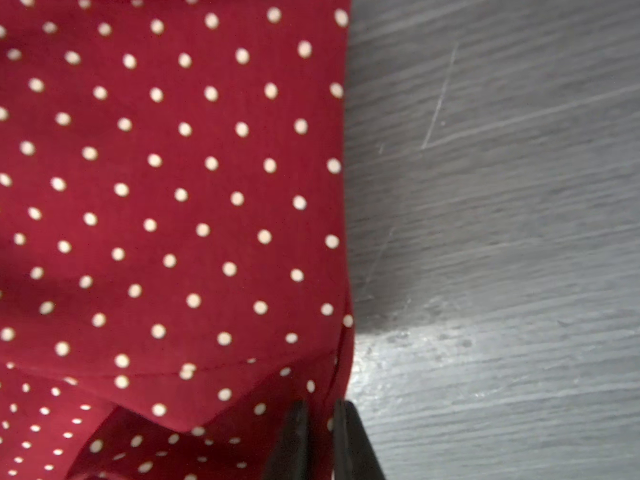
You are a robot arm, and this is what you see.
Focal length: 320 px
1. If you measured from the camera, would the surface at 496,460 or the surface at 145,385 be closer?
The surface at 145,385, it seems.
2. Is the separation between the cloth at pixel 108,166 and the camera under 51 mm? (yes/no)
no
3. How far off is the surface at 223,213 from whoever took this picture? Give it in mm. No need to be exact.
The surface at 223,213 sits about 95 mm away.
